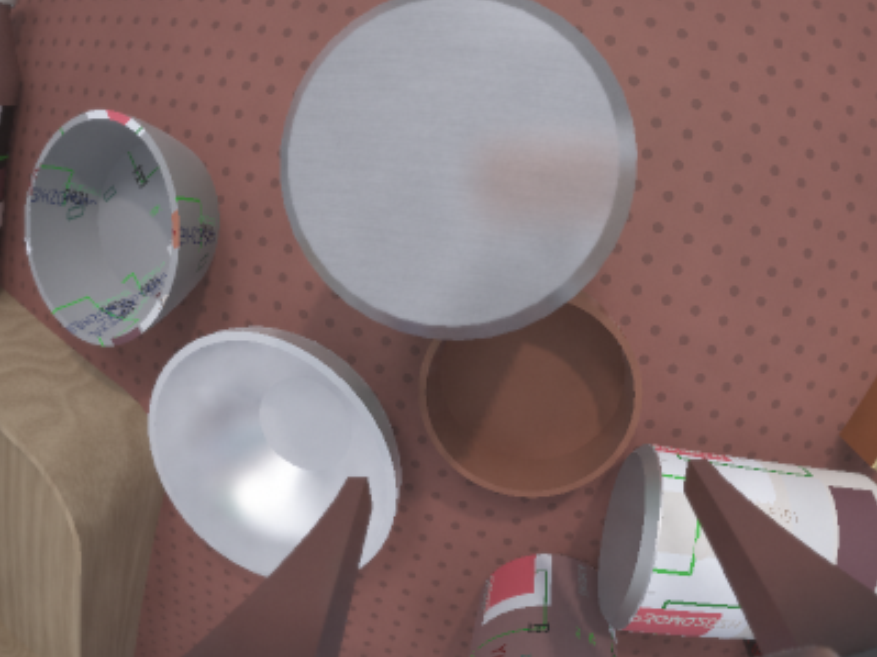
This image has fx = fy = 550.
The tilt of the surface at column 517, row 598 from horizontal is 90°.
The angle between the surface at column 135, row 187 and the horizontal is 0°.
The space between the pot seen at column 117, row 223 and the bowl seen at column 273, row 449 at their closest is 1.7 cm.
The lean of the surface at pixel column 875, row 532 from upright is 41°.
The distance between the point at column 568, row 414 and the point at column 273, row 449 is 14.0 cm.
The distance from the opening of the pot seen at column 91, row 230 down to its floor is 4.0 cm.
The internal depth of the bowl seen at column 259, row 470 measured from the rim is 4.5 cm.
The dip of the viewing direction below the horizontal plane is 72°.
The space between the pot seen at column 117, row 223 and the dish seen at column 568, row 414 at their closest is 10.1 cm.
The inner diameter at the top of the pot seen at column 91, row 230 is 9.3 cm.
